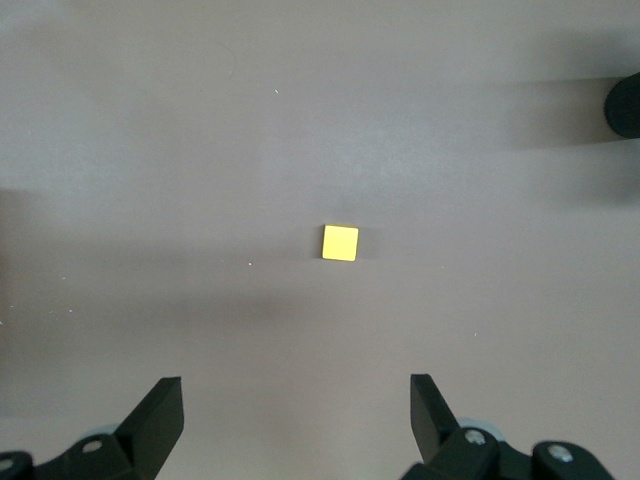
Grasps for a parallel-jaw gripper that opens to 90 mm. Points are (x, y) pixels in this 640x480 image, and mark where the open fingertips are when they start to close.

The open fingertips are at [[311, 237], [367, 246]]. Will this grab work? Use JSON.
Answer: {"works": true}

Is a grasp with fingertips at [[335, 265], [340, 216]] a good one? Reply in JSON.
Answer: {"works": true}

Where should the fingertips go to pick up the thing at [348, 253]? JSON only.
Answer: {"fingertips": [[317, 239], [361, 242]]}

